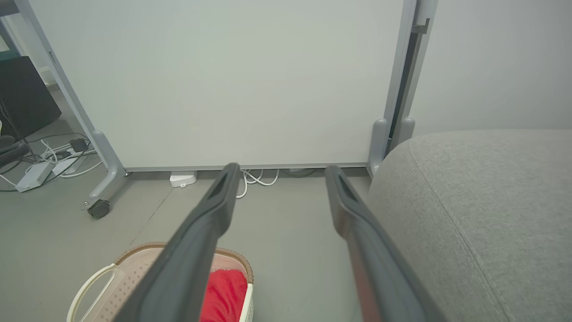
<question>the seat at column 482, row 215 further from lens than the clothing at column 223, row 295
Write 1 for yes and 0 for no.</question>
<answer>0</answer>
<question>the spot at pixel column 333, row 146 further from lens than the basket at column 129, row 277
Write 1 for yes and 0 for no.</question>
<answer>1</answer>
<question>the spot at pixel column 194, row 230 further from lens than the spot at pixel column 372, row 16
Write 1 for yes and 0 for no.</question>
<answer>0</answer>
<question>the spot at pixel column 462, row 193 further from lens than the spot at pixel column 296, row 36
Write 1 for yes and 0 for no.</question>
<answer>0</answer>
